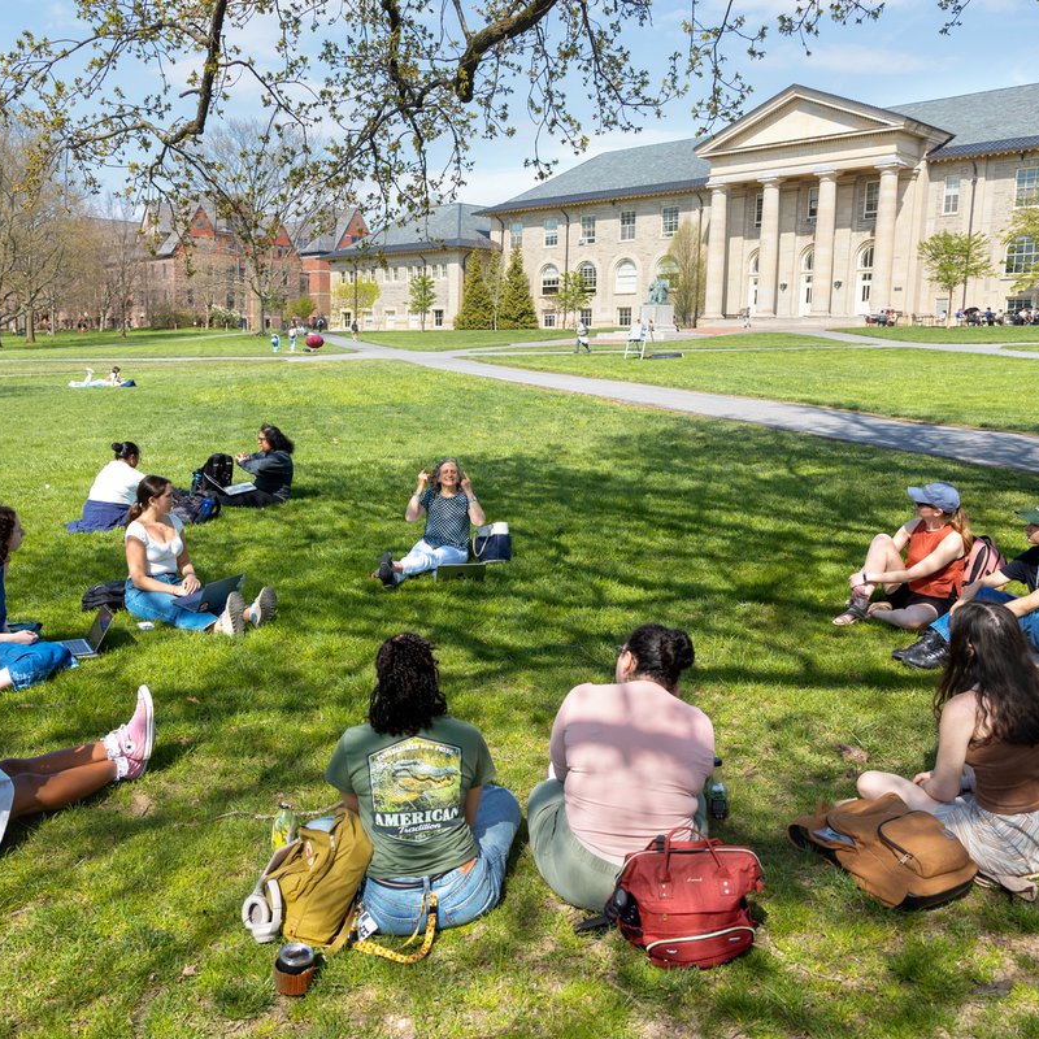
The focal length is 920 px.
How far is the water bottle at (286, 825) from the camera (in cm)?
377.5
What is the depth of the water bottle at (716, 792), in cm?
432.4
